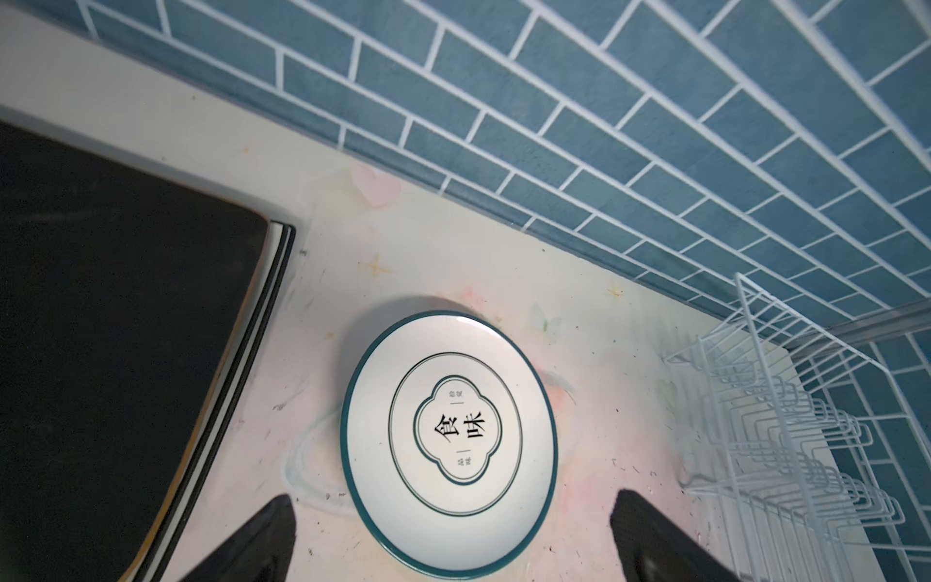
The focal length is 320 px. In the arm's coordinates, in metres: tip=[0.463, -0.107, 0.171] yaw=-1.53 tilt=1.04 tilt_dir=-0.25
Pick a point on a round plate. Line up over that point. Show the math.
Round plate: pixel (447, 427)
Where the gripper would land: (346, 511)
Gap right in the image ≈ 0.073 m
Gap up in the image ≈ 0.056 m
Image right, in the arm's axes = (cos(yaw), sin(yaw)) = (cos(-1.53), sin(-1.53)) = (0.041, -0.999)
Image up, in the arm's axes = (-sin(yaw), cos(yaw)) = (0.999, 0.041)
Move = gap right × image right + gap up × image up = 0.073 × (0.041, -0.999) + 0.056 × (0.999, 0.041) = (0.059, -0.071) m
Goal = tip + move = (0.463, -0.107) + (0.059, -0.071) = (0.522, -0.178) m
Length of the move = √(0.059² + (-0.071)²) = 0.092 m
Lined up before the move (within 0.02 m)? 0.092 ≥ 0.02, so no
